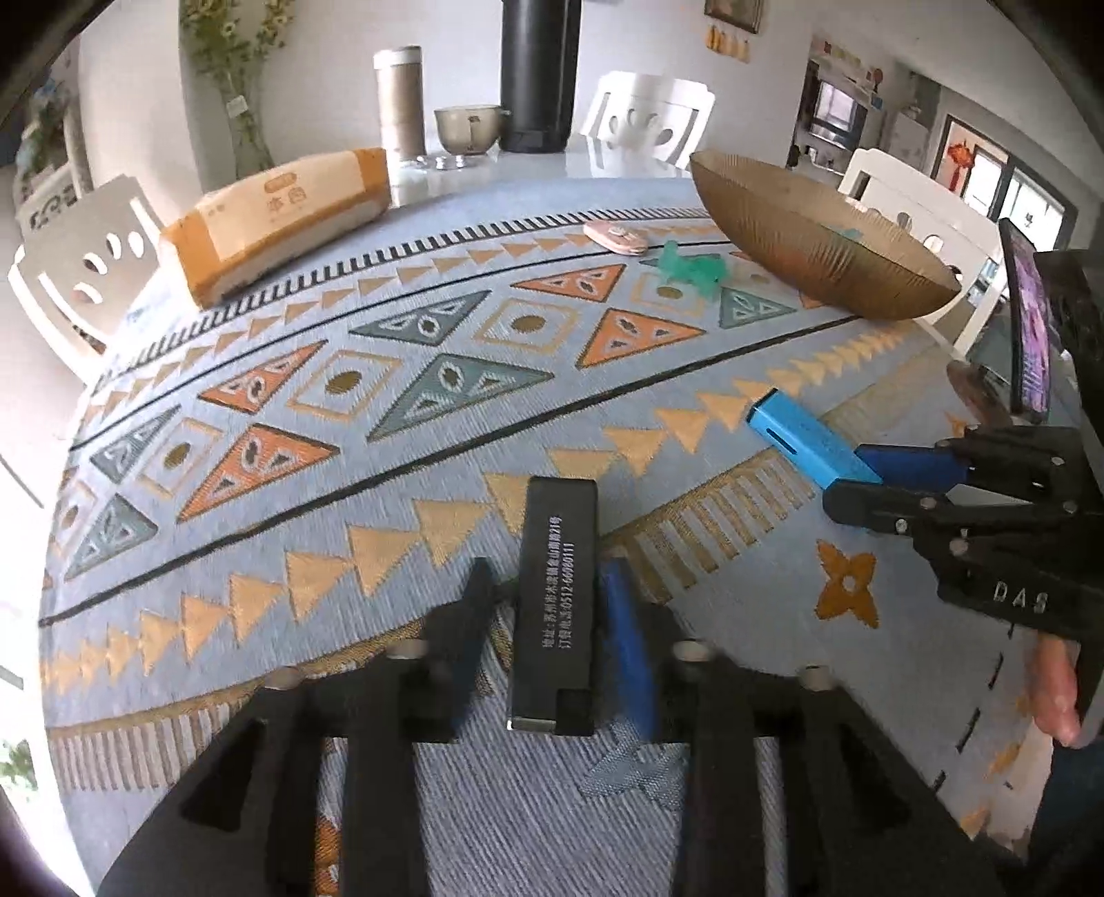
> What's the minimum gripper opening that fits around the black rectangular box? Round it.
About 1 inch.
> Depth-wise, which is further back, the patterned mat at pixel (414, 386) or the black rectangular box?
The patterned mat.
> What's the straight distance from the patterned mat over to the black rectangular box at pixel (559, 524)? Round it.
About 4 inches.
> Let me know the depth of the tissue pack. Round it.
About 9 inches.
